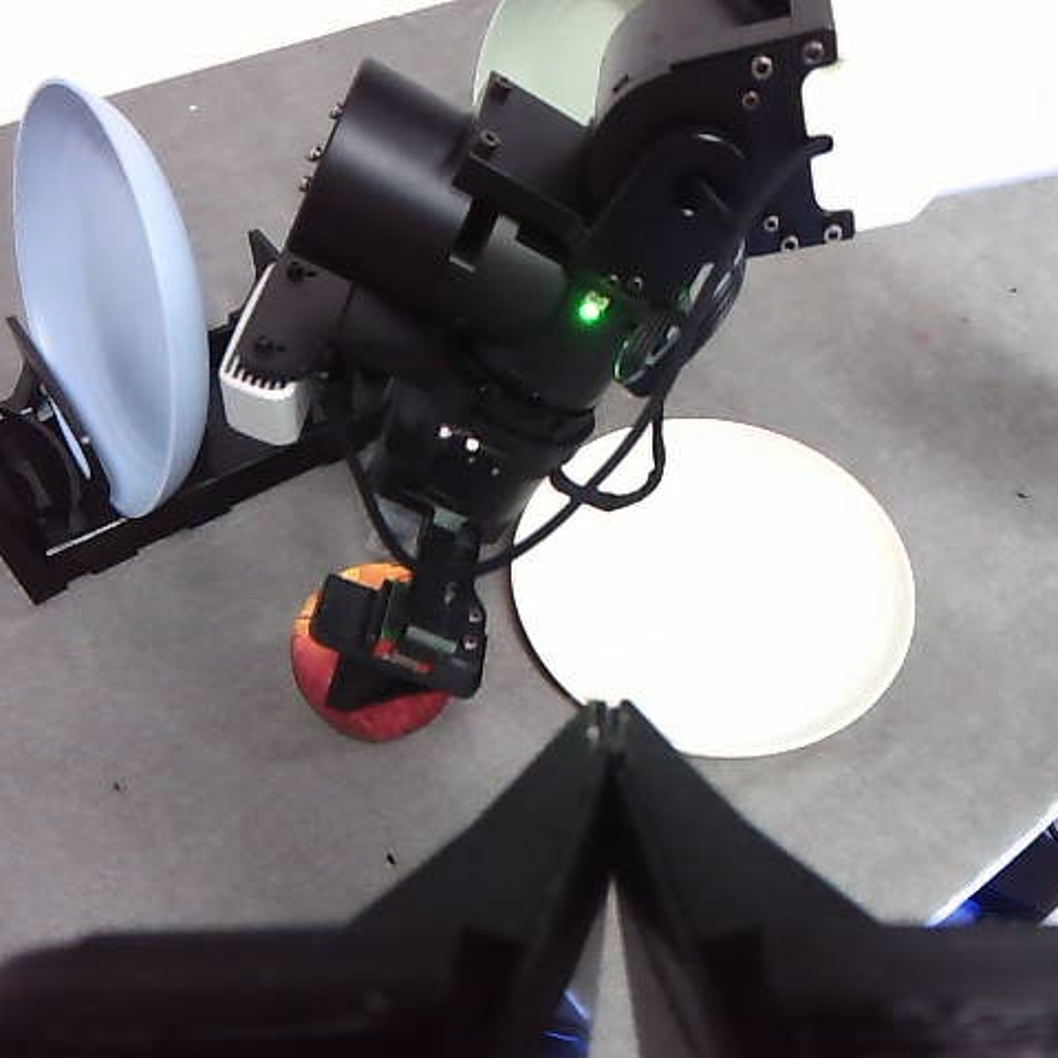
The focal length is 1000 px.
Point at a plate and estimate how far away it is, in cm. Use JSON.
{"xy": [111, 287], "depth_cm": 51.0}
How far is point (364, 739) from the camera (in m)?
0.453
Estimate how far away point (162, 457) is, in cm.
48.7
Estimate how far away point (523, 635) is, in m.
0.497
